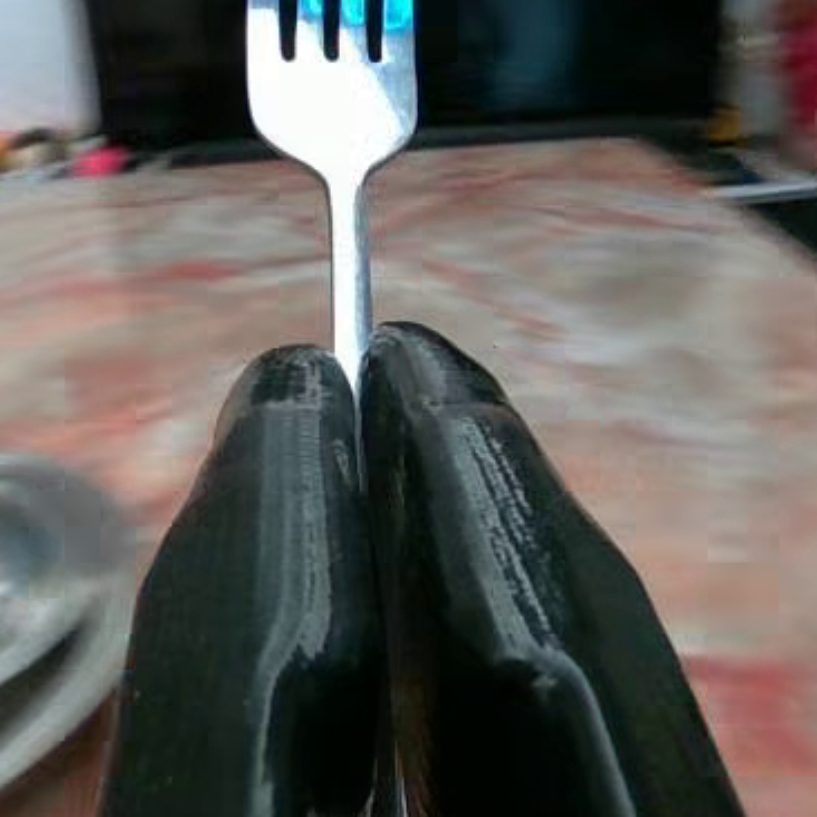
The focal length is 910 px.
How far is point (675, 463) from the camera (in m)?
0.38
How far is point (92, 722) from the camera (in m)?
0.26
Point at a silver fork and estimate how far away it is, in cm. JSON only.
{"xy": [340, 117], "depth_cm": 12.1}
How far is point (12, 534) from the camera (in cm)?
31.2
